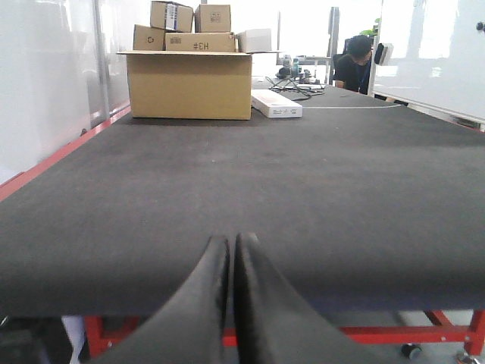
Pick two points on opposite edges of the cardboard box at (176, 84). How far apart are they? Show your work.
Physical size: about 44.3 cm
Edge pixels: (128, 83), (251, 86)
Size in pixels = sqrt((251 - 128)^2 + (86 - 83)^2) = 123 px
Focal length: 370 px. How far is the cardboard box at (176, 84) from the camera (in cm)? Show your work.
Distance = focal length * physical size / size in pixels = 370 * 44.3 / 123 = 133.3 cm
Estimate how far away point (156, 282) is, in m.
0.471
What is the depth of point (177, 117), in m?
1.406
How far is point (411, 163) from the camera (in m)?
0.902
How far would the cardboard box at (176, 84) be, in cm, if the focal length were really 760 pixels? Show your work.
Distance = focal length * physical size / size in pixels = 760 * 44.3 / 123 = 273.7 cm
